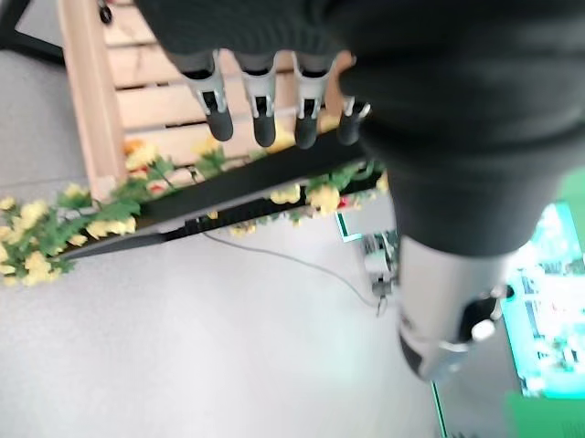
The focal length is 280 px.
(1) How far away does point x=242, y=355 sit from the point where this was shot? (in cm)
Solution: 102.8 centimeters
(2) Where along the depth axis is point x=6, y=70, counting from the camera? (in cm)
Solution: 70.2 centimeters
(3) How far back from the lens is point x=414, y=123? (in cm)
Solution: 7.0 centimeters
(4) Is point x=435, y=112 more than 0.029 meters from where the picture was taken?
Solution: yes
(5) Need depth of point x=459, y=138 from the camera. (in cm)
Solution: 6.6 centimeters
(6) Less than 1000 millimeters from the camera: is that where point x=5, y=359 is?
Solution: yes
